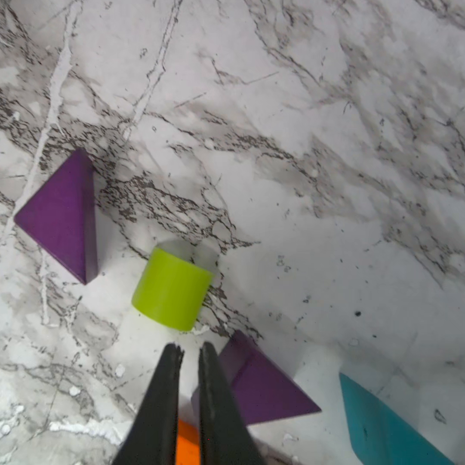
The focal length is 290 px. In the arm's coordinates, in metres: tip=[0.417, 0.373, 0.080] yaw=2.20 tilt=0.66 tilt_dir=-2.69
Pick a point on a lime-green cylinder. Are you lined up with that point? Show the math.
Lime-green cylinder: at (171, 289)
Where the gripper would land if lowered vertically: (181, 333)
Gap right in the image ≈ -0.006 m
Gap up in the image ≈ 0.019 m
Image right, in the arm's axes = (cos(yaw), sin(yaw)) = (cos(2.20), sin(2.20)) = (-0.589, 0.808)
Image up, in the arm's axes = (-sin(yaw), cos(yaw)) = (-0.808, -0.589)
Move = gap right * image right + gap up * image up = -0.006 * (-0.589, 0.808) + 0.019 * (-0.808, -0.589) = (-0.012, -0.016) m
Target = tip + move = (0.417, 0.373) + (-0.012, -0.016) = (0.405, 0.357) m
Distance to move = sqrt((-0.012)^2 + (-0.016)^2) = 0.02000 m
Lined up (within 0.02 m)? 0.02000 >= 0.02, so no
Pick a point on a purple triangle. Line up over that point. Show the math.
Purple triangle: at (264, 386)
Where the gripper would land if lowered vertically: (181, 333)
Gap right in the image ≈ 0.037 m
Gap up in the image ≈ -0.019 m
Image right, in the arm's axes = (cos(yaw), sin(yaw)) = (cos(2.20), sin(2.20)) = (-0.589, 0.808)
Image up, in the arm's axes = (-sin(yaw), cos(yaw)) = (-0.808, -0.589)
Move = gap right * image right + gap up * image up = 0.037 * (-0.589, 0.808) + (-0.019) * (-0.808, -0.589) = (-0.006, 0.041) m
Target = tip + move = (0.417, 0.373) + (-0.006, 0.041) = (0.411, 0.414) m
Distance to move = sqrt((-0.006)^2 + 0.041^2) = 0.041 m
Lined up already (within 0.02 m)? 0.041 >= 0.02, so no
